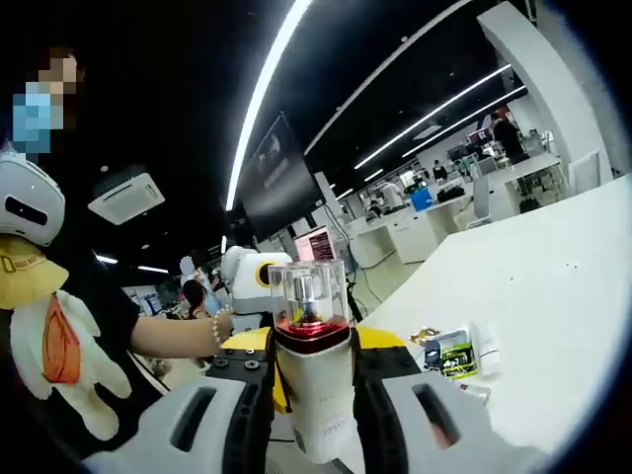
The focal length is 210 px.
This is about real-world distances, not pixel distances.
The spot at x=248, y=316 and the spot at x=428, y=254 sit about 296.7 cm from each other.
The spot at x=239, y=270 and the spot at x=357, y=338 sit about 15.6 cm from each other.
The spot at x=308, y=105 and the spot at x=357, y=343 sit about 322.7 cm from each other.
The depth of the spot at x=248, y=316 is 20.0 cm.
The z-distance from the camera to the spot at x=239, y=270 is 21.0 cm.
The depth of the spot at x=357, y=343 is 8.8 cm.
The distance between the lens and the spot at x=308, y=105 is 262.3 cm.
